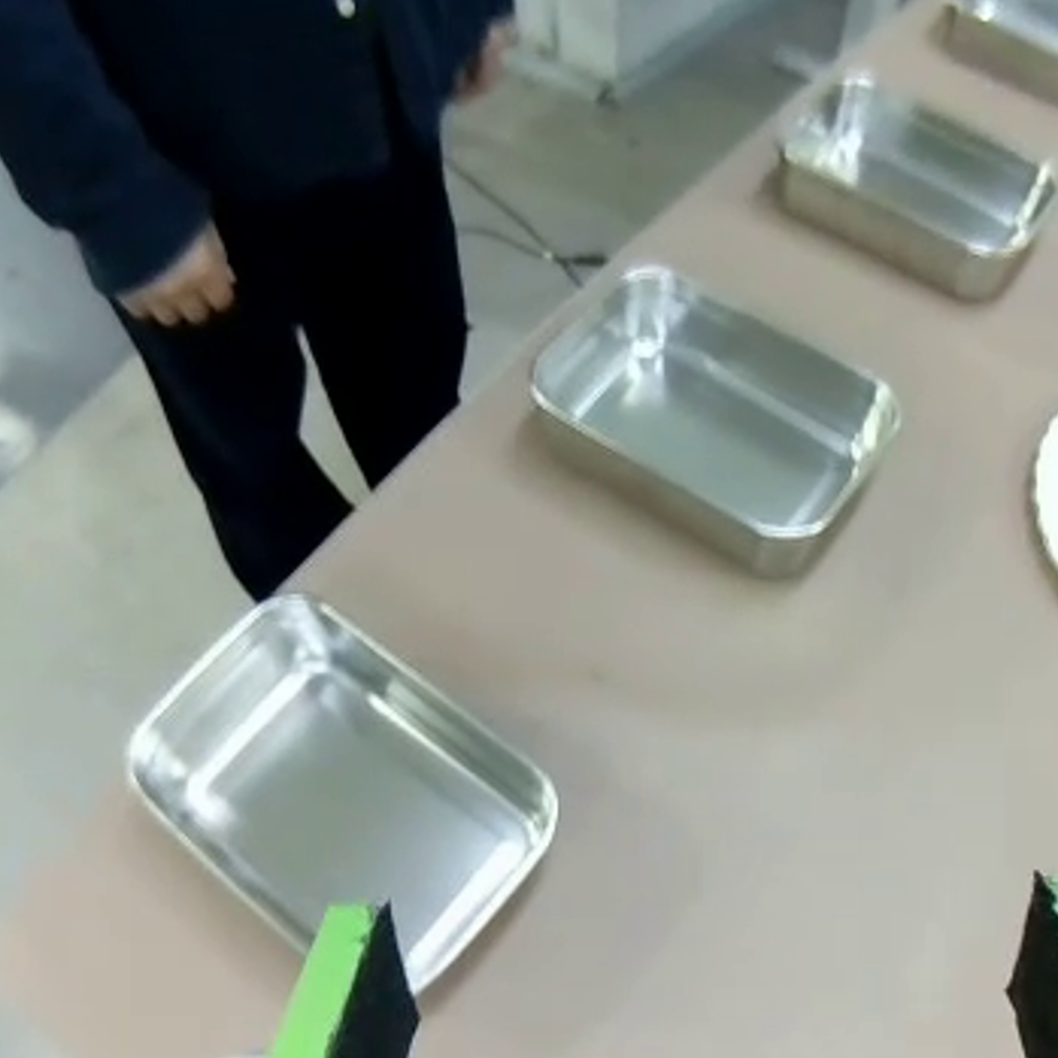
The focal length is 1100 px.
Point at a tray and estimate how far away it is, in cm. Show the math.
Pixel: (316, 771)
Opposite edges: (189, 674), (489, 914)
Apparent size = √((489 − 189)² + (914 − 674)²) = 384 px
Actual size ≈ 18.0 cm
Distance = focal length × actual size ÷ apparent size = 1100 × 18.0 ÷ 384 = 51.6 cm
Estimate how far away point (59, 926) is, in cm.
49.1
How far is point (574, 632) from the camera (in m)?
0.573
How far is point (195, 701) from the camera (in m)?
0.493
